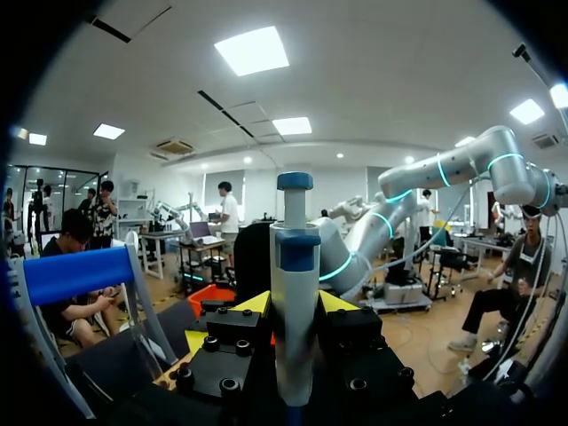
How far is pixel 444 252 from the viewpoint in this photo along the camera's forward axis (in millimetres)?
1715

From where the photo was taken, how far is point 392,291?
69.20 inches

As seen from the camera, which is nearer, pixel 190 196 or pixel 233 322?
pixel 233 322

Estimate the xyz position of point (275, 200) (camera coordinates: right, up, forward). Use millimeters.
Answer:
(-508, 643, 5462)

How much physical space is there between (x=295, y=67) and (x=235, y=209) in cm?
222.8

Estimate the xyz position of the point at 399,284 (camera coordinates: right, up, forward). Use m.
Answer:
(1.209, -0.706, 1.811)

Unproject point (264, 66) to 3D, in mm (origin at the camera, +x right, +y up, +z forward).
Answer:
(-283, 1572, 1398)

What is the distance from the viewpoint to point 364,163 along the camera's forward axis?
474.9 centimetres

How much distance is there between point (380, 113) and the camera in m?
2.310

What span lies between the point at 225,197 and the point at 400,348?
3003 mm

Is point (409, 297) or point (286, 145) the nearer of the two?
point (409, 297)

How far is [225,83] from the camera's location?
1.681 metres

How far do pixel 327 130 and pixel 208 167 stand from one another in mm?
3604

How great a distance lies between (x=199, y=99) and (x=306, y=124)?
1769mm

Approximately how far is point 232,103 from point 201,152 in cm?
233.8

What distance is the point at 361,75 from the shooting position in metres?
1.533

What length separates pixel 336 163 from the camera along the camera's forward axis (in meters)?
4.970

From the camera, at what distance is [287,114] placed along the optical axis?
258.6cm

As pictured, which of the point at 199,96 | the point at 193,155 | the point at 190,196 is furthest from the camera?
the point at 193,155

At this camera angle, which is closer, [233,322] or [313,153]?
[233,322]

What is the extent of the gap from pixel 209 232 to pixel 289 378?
2.533 m

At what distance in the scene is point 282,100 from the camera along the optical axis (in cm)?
218.9

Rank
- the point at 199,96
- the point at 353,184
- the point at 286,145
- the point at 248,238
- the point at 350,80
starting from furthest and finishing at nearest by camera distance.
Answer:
the point at 353,184
the point at 286,145
the point at 199,96
the point at 350,80
the point at 248,238
